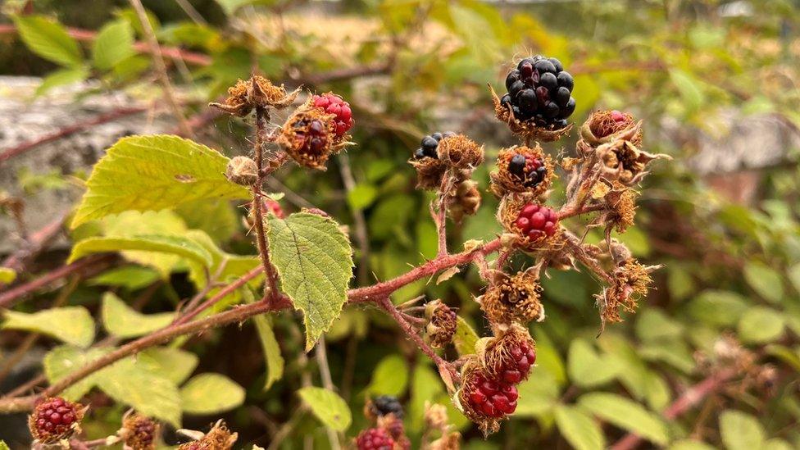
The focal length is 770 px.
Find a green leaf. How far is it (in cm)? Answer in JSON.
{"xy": [154, 177], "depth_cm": 18.5}
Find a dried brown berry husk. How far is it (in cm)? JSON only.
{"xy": [255, 97], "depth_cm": 15.8}
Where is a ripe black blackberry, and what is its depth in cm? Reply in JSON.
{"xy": [540, 92], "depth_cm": 17.9}
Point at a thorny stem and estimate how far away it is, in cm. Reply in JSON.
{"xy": [259, 200], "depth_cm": 16.2}
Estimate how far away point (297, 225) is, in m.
0.172
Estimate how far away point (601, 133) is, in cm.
17.7
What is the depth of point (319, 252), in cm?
17.0
